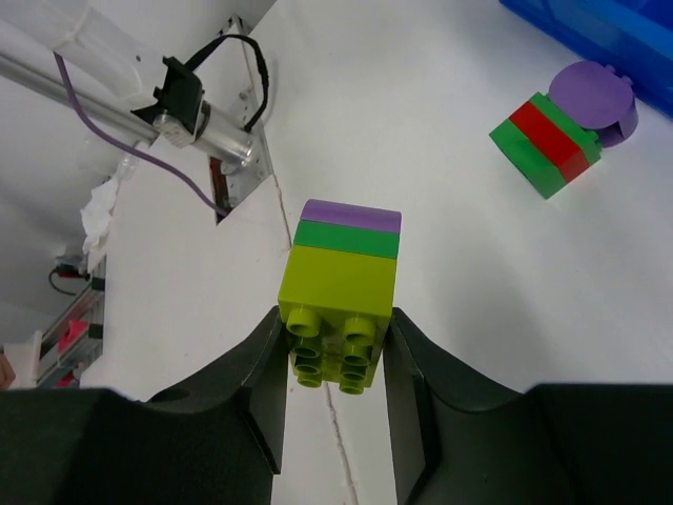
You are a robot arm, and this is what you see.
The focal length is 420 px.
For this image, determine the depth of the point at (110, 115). It's about 32.3 inches away.
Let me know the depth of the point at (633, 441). Around 1.3 inches.
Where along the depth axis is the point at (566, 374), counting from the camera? It's about 11.1 inches away.
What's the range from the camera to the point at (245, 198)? Somewhere near 23.4 inches.
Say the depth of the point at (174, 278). Maybe 26.3 inches.
